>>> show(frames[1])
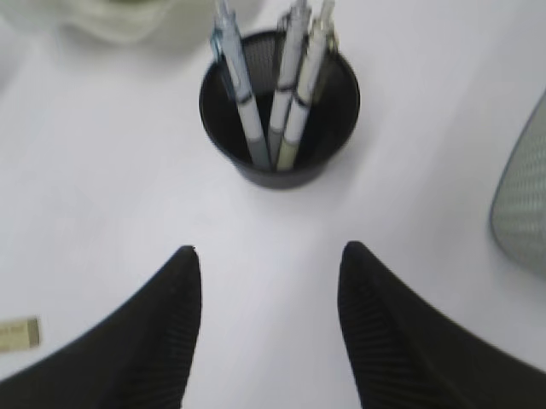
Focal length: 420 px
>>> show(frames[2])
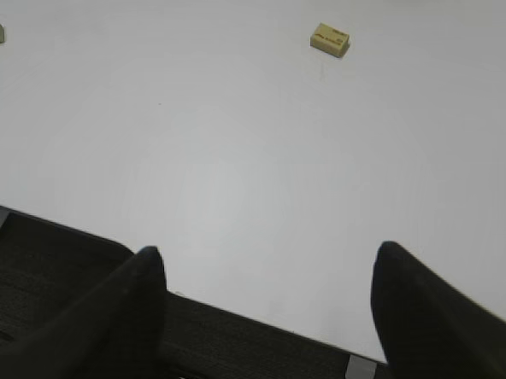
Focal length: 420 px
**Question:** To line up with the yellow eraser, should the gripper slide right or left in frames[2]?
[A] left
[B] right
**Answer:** B

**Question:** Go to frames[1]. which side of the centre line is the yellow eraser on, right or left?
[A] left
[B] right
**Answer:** A

